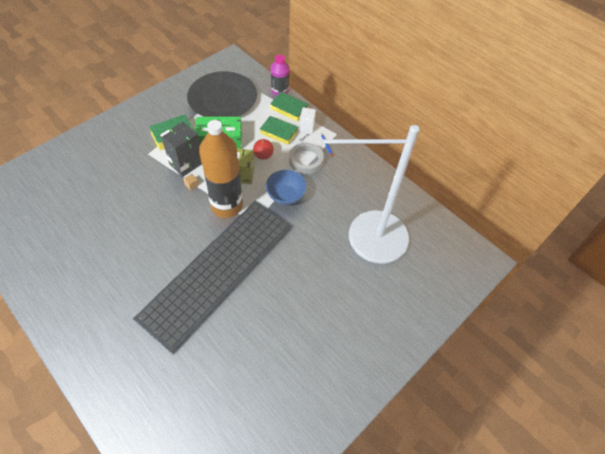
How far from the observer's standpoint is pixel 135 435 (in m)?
1.009

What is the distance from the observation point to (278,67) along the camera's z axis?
1474 mm

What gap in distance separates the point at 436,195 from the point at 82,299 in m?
1.241

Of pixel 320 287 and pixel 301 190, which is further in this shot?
pixel 301 190

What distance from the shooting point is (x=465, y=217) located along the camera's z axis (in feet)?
5.714

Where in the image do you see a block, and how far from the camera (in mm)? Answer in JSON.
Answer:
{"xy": [307, 121], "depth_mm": 1431}

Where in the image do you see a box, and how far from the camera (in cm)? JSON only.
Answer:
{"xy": [182, 148], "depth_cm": 128.0}

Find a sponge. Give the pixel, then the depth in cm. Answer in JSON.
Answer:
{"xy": [288, 105], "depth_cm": 149.7}

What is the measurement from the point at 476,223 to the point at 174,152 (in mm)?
1074

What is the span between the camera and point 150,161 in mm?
1389

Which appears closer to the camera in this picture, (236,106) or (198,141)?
(198,141)

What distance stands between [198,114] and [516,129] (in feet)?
3.064

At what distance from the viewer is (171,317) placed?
1127mm

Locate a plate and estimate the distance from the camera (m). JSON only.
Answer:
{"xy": [221, 94], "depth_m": 1.542}

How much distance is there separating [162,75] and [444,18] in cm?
184.7

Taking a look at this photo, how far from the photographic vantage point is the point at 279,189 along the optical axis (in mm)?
1350

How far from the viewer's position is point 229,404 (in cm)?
104.9

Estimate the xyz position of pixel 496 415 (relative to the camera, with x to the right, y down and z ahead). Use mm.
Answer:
(711, 691, 1808)

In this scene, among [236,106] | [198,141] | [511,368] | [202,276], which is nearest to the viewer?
[202,276]

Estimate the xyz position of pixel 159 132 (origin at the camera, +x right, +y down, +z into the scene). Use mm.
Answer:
(-421, -277, 1399)

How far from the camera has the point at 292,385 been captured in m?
1.076
